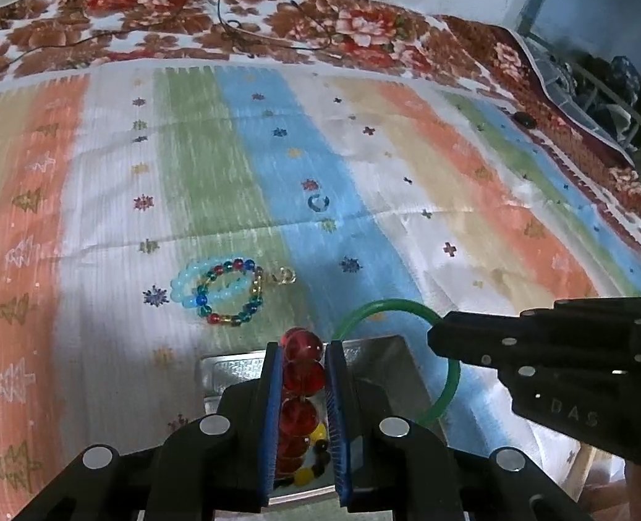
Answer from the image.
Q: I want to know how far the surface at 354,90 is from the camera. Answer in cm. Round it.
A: About 67 cm.
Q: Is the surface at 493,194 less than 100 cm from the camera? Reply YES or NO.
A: YES
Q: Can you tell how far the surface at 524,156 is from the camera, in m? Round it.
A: Roughly 0.72 m from the viewpoint.
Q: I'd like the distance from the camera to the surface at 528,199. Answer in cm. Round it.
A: I'd say 59 cm.
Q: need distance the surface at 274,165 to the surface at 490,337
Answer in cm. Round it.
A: Roughly 36 cm.
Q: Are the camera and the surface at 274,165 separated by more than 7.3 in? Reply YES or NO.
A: YES
